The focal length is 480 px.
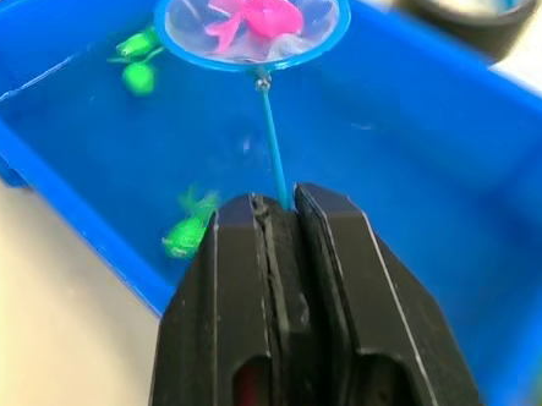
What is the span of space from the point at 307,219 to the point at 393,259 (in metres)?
0.016

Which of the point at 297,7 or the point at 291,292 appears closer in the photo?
the point at 291,292

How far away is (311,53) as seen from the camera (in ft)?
0.603

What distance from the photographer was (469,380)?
58 mm

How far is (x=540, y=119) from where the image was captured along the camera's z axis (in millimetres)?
263

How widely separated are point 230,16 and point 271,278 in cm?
15.2

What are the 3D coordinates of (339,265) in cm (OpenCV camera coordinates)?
(0.9, 0.8, 6.4)

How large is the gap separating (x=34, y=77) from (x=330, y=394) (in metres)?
0.314

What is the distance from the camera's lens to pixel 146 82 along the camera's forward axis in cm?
30.5

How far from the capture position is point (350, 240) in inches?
2.68

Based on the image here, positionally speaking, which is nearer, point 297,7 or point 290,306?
point 290,306

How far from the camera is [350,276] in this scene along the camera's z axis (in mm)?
63

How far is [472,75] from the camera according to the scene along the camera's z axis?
0.894 ft

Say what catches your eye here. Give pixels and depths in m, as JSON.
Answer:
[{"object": "pink toy fish", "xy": [256, 17], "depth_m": 0.189}]

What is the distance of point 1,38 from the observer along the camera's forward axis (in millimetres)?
272

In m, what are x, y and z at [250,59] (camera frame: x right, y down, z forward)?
(-0.008, -0.055, 0.181)

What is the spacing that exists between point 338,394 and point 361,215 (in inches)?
1.02
